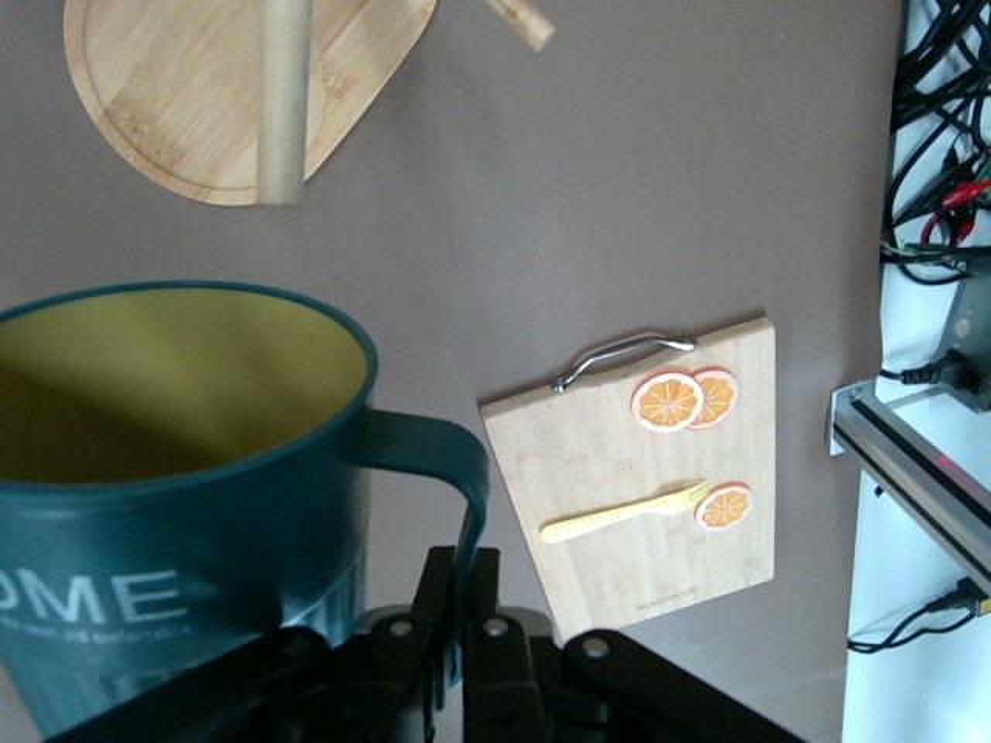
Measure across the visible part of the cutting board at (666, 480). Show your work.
Real size ~ 23.8 cm
Opposite edges: (520, 526), (774, 446)
Size in pixels = sqrt((774 - 520)**2 + (526 - 446)**2) = 266 px
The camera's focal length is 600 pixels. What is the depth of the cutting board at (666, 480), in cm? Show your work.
Distance = focal length * real size / size in pixels = 600 * 23.8 / 266 = 53.7 cm
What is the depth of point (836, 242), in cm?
44.9
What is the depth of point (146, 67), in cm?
31.1
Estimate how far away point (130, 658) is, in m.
0.101
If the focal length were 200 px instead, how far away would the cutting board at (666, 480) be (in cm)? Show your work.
Distance = focal length * real size / size in pixels = 200 * 23.8 / 266 = 17.9 cm
